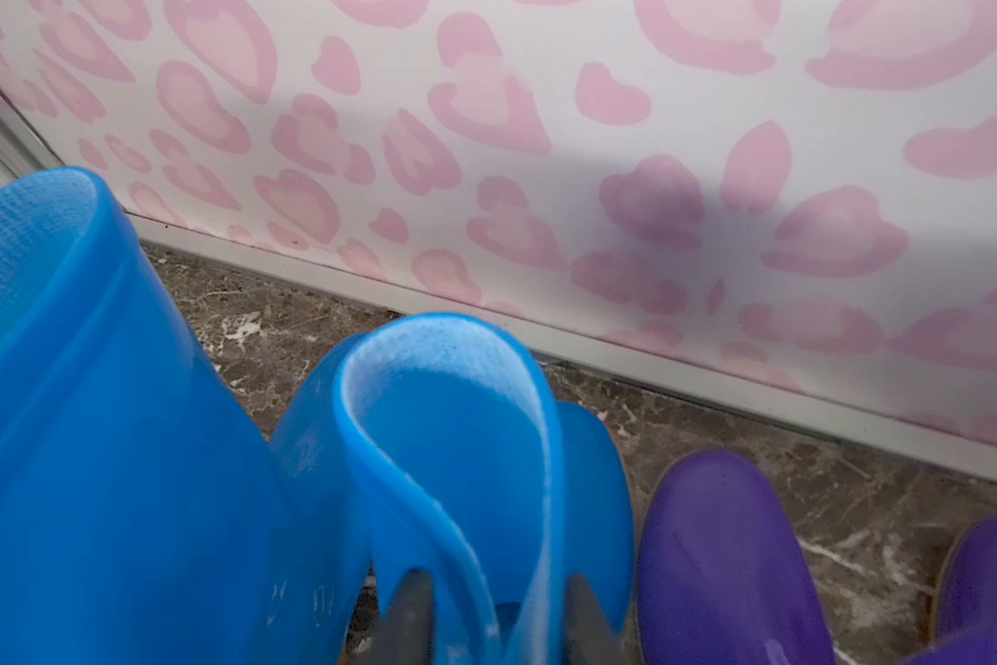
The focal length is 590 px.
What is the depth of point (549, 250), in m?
0.382
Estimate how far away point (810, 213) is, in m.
0.289
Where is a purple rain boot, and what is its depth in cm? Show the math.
Location: (735, 642)
Edges: (643, 648), (815, 594)
Span in pixels = √((815 - 643)² + (648 - 594)²) = 180 px
Real span ≈ 8.5 cm
Distance from the camera = focal length · real span / span in pixels = 590 · 8.5 / 180 = 27.9 cm
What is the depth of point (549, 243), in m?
0.379
